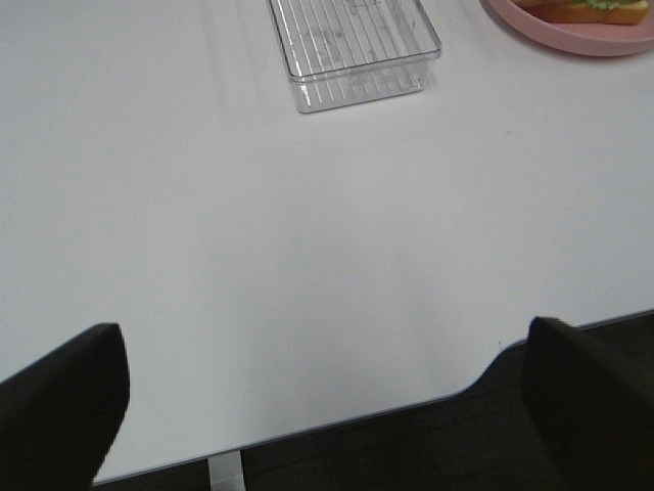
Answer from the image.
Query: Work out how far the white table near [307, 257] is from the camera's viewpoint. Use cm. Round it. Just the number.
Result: 38
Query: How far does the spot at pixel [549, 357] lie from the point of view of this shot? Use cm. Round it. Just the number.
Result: 11
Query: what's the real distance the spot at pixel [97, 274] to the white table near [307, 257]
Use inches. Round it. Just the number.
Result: 6
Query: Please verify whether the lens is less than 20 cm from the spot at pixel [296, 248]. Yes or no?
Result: no
